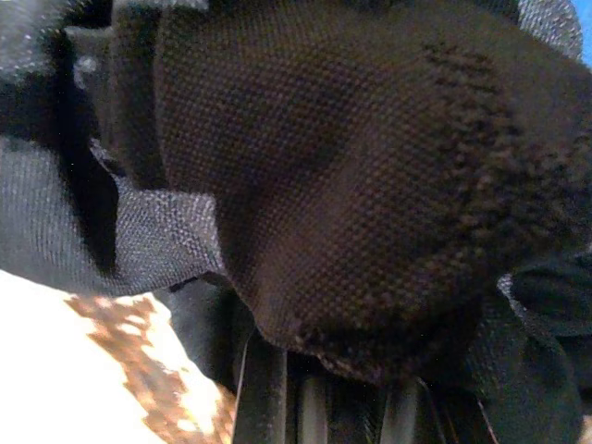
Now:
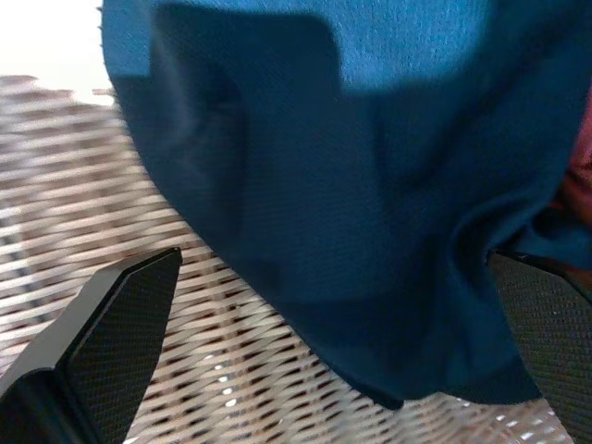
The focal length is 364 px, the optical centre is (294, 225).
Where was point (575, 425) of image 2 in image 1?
on the gripper
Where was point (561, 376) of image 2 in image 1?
on the gripper
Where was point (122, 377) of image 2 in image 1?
on the gripper
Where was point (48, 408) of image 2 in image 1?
on the gripper
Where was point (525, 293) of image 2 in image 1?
on the gripper
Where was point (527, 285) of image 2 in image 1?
on the gripper
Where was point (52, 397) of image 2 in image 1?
on the gripper
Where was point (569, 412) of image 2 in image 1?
on the gripper
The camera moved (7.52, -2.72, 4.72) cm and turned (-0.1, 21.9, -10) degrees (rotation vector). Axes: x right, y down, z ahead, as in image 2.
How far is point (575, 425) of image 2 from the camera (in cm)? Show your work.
Match in image 1: it moves with the camera, so can't triangulate
Estimated depth ≈ 7.5 cm
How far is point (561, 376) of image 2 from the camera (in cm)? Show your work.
Match in image 1: it moves with the camera, so can't triangulate
Estimated depth ≈ 8.2 cm
